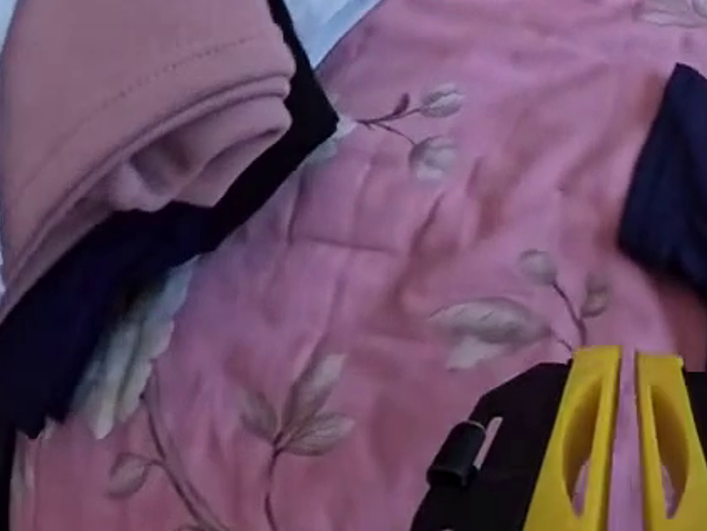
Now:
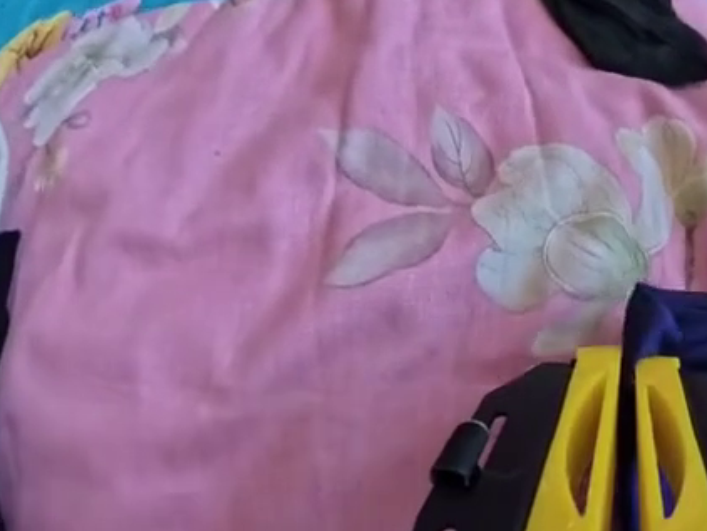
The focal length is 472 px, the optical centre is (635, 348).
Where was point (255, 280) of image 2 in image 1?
[590, 13]
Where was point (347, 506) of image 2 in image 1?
[618, 109]
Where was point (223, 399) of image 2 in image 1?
[558, 49]
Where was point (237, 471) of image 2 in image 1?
[555, 77]
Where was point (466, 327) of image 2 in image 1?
[702, 67]
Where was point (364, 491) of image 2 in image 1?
[630, 106]
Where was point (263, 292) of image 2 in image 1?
[594, 18]
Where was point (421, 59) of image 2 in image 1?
out of view
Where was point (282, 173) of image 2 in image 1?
out of view
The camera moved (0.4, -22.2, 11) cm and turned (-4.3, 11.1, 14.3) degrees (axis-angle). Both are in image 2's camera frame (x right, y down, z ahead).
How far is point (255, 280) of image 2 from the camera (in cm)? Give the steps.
Match in image 1: (590, 13)
Lens distortion: too large to triangulate
Estimated depth ≈ 15.7 cm
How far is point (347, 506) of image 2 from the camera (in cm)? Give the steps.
Match in image 1: (618, 109)
Lens distortion: too large to triangulate
Estimated depth ≈ 15.4 cm
